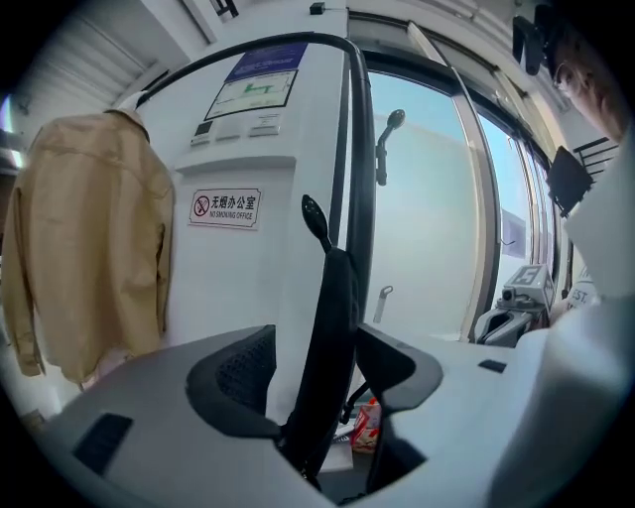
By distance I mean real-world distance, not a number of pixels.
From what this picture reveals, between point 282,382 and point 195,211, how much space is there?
58.7 centimetres

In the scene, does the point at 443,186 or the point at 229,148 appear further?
the point at 443,186

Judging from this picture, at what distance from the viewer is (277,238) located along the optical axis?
1.204 ft

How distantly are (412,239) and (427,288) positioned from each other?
0.274 metres

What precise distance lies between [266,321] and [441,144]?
1279 millimetres

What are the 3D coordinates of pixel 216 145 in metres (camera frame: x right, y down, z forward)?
(-0.298, -0.315, 0.333)

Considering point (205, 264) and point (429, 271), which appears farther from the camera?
point (429, 271)

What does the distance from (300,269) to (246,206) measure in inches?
9.07

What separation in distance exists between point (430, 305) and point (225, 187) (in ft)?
3.433

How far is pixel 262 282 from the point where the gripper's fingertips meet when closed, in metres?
0.306

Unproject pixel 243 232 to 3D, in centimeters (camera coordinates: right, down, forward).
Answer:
(-20.4, -5.4, 38.2)

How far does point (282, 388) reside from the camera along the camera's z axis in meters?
0.351

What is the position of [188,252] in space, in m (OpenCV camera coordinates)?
(-0.425, 0.000, 0.398)

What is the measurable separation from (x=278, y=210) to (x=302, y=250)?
0.125 m

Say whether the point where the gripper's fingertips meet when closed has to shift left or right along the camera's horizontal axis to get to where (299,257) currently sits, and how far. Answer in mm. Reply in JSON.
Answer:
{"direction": "left", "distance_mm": 52}

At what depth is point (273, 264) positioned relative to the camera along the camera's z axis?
0.366 metres

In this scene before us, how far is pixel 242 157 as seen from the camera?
331 millimetres

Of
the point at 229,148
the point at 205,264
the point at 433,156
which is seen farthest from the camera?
the point at 433,156

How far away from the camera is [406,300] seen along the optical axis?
68.5 centimetres

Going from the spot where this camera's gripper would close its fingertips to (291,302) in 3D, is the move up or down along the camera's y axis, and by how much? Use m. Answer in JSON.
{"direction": "down", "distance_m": 0.065}

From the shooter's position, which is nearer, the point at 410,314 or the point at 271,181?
the point at 271,181

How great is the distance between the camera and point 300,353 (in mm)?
343

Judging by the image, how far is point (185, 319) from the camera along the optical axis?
404mm

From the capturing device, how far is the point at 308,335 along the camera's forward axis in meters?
0.341

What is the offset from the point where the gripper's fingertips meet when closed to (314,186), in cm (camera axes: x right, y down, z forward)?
(-1.9, -20.9, 22.3)

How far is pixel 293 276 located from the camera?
0.341 meters

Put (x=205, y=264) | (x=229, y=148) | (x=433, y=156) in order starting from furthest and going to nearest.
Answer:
(x=433, y=156) → (x=205, y=264) → (x=229, y=148)
